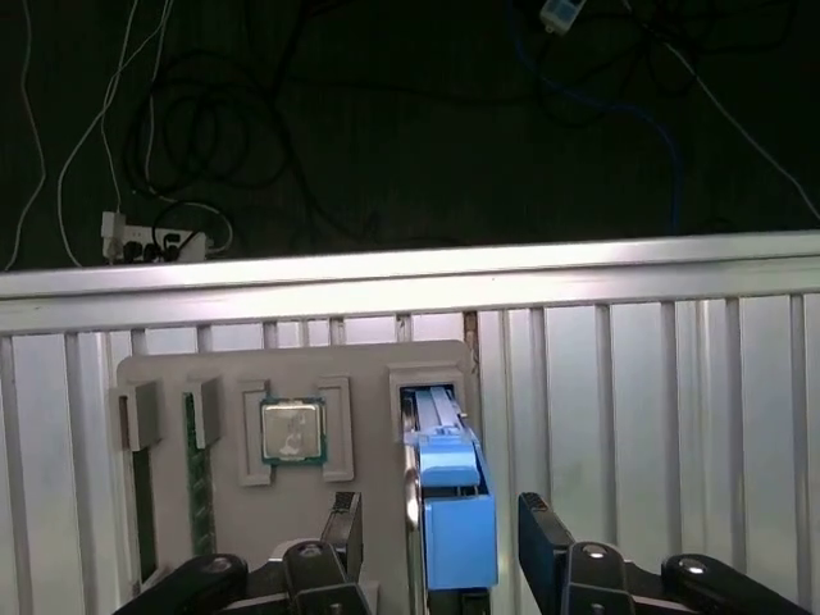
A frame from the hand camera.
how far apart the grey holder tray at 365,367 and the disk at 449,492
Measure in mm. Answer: approximately 154 mm
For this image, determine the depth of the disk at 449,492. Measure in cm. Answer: approximately 14.7 cm
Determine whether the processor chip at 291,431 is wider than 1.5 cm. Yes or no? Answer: yes
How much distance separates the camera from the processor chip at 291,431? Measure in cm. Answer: approximately 28.3 cm
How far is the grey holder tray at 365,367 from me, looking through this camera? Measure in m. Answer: approximately 0.295 m
